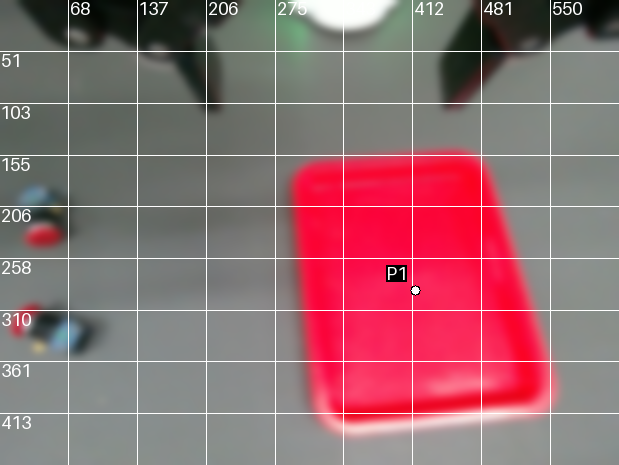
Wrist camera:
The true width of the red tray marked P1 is 0.275 meters.
